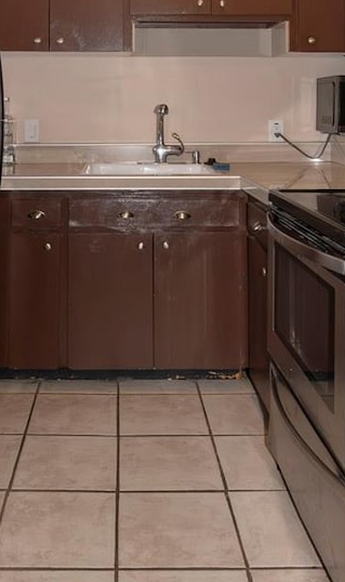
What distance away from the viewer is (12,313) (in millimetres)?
4091

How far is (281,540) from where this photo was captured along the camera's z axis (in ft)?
8.15

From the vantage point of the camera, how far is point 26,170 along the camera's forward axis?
4.36 meters

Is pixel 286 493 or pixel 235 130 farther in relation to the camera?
pixel 235 130

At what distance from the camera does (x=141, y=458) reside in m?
3.16

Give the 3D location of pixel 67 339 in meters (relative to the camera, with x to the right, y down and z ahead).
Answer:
(-0.47, 0.22, 4.13)

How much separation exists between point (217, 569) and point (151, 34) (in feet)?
10.3

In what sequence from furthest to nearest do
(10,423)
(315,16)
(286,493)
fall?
1. (315,16)
2. (10,423)
3. (286,493)

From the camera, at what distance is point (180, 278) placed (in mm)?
4125

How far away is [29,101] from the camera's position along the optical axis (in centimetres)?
469

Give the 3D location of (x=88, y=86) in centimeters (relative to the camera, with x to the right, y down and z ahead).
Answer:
(-43, -103, 472)

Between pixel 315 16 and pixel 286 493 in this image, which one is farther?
pixel 315 16

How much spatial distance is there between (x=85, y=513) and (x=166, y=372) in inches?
63.8

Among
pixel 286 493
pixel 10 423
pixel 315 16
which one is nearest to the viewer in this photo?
pixel 286 493

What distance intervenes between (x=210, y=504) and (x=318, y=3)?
279cm

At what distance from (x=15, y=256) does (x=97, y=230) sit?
0.38 m

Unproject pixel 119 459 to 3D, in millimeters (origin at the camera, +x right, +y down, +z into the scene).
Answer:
(-183, 582, 3149)

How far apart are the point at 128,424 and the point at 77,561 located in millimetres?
1236

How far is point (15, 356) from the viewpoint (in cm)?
410

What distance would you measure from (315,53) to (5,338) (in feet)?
6.81

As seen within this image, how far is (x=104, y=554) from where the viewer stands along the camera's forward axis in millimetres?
2387

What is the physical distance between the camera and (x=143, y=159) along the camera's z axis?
4.73 m

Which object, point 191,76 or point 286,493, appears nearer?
point 286,493
